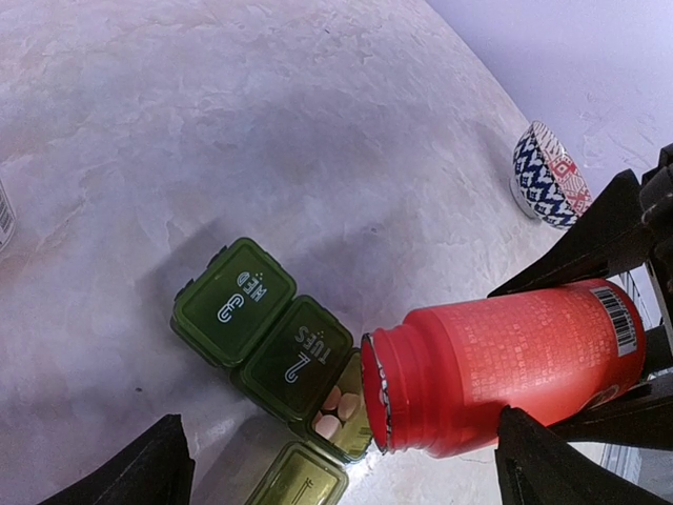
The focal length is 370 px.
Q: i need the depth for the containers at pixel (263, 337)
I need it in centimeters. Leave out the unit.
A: 12.1
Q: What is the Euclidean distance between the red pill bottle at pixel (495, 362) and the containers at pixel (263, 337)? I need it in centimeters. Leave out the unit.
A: 7.4
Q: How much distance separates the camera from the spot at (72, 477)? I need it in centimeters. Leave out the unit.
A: 8.5
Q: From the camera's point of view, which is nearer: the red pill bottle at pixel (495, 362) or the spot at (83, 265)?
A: red pill bottle at pixel (495, 362)
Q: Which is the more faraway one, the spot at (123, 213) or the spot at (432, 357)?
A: spot at (123, 213)
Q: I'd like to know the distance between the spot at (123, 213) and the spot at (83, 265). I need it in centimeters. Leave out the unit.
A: 2.8
